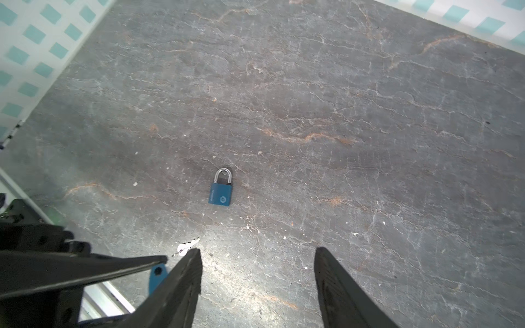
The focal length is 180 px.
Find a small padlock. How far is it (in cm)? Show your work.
Location: (221, 190)
Edge pixels: (218, 204), (224, 168)
Apparent size = √((224 - 218)² + (204 - 168)²) = 36 px
Actual size ≈ 6.4 cm
Distance from the camera = focal length · actual size / apparent size = 180 · 6.4 / 36 = 32.0 cm
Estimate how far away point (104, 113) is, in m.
0.409
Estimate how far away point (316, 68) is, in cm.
36.1
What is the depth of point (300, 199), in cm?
31.7
